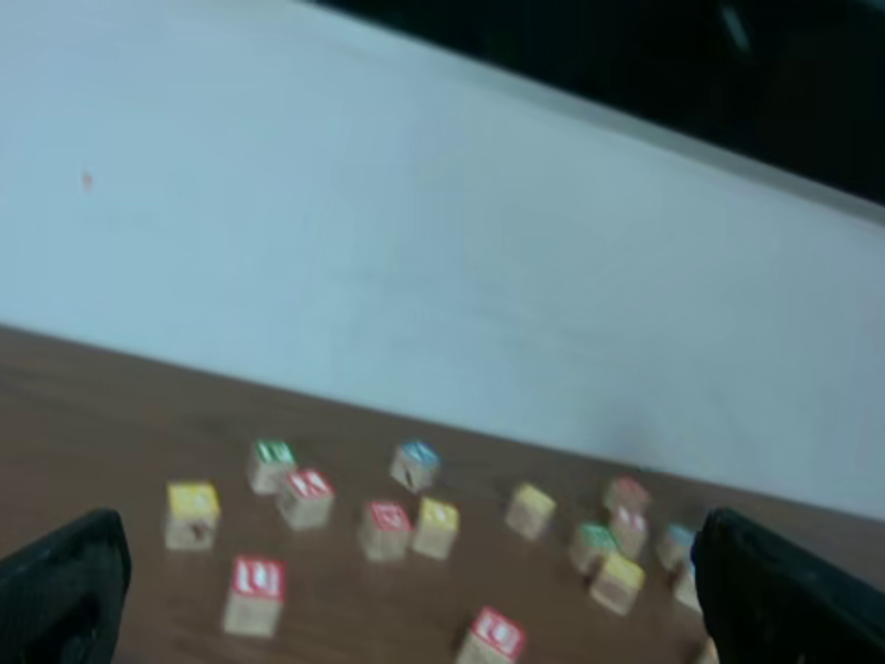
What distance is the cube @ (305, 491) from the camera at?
about 455mm
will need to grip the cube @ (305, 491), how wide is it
about 41mm
